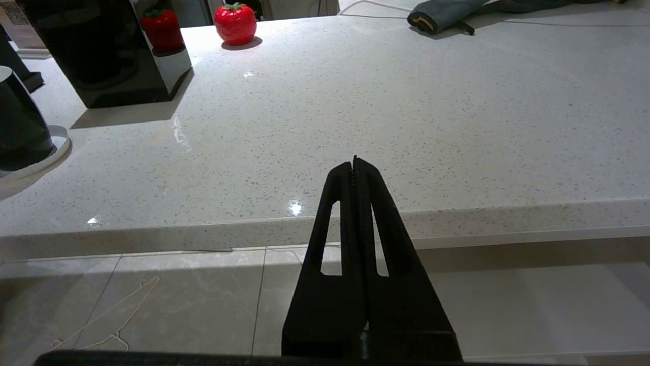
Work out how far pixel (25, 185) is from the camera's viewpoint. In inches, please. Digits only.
14.3

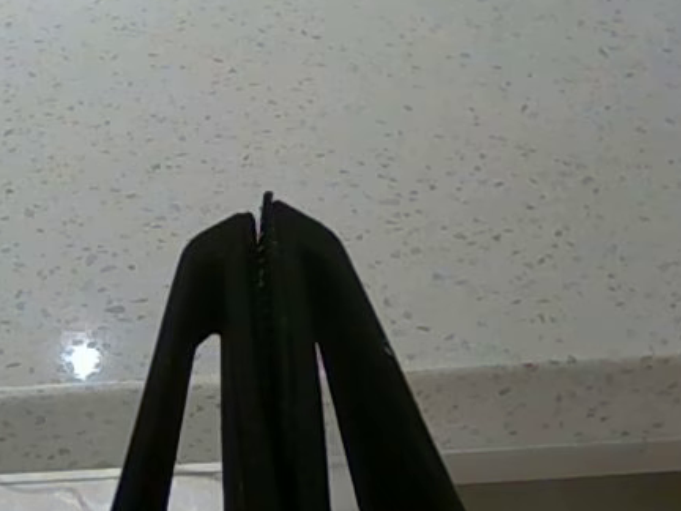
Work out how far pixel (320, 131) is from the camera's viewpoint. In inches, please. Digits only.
15.6

